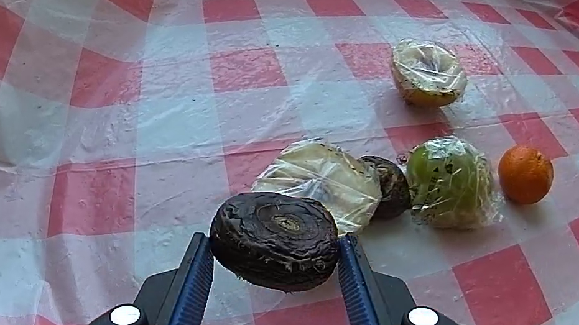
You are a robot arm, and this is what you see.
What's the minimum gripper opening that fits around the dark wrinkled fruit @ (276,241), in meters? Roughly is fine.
0.04
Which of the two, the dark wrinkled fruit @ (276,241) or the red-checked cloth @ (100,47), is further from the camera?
red-checked cloth
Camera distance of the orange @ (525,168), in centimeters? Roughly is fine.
21
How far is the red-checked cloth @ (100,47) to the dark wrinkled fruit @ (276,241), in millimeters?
261
